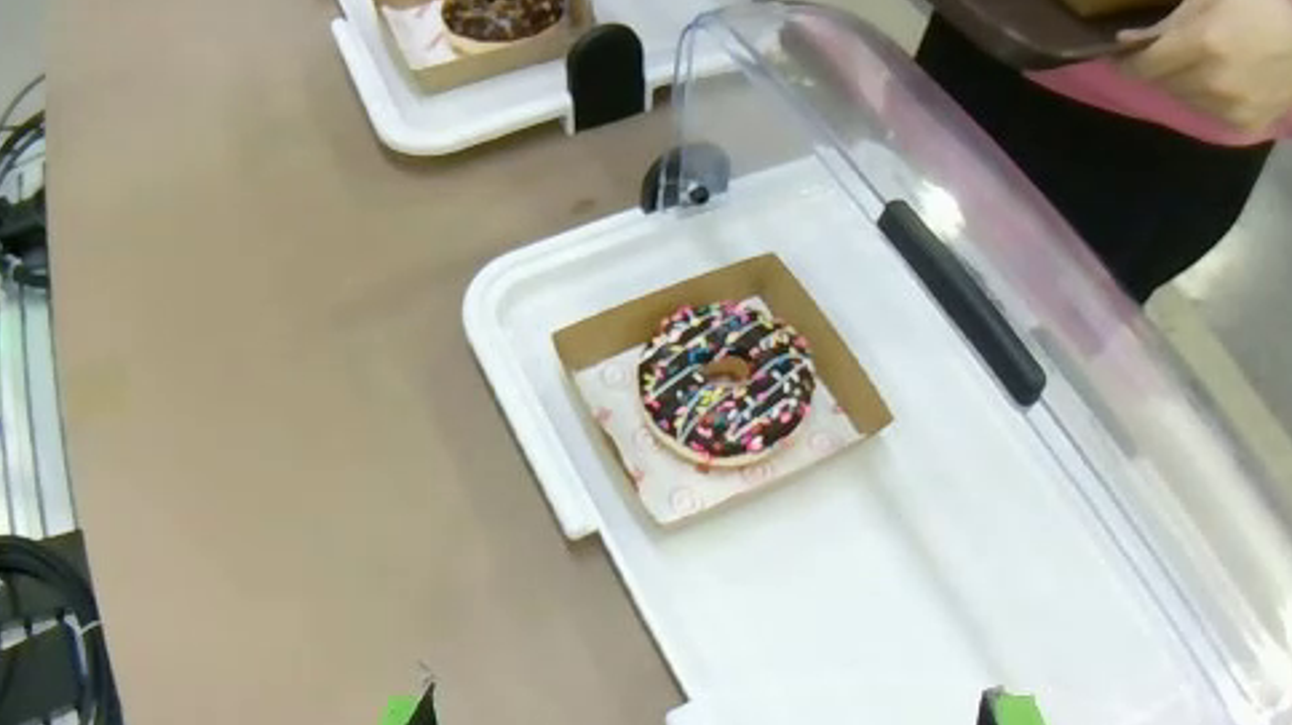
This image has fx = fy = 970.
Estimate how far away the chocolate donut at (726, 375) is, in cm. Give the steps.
Real size ≈ 9.2 cm
Opposite edges: (637, 383), (814, 383)
Apparent size = 814 - 637 = 177 px
Depth = focal length * real size / apparent size = 970 * 9.2 / 177 = 50.4 cm
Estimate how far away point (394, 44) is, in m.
0.65
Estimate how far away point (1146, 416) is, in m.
0.33
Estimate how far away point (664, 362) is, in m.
0.51
